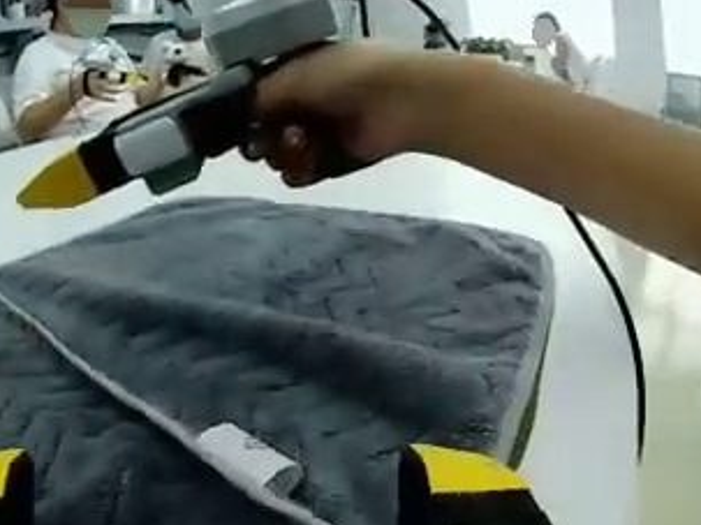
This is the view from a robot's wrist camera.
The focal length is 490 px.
(1) How much distance separates the camera from pixel <139, 366>? Roughly is fine.
Solution: 19 centimeters.
(2) What is the depth value of pixel <301, 315>? Roughly is fine.
Solution: 23 centimeters.
(3) Which is nearer in depth, pixel <183, 105> or pixel <507, 42>?
Solution: Pixel <183, 105>.
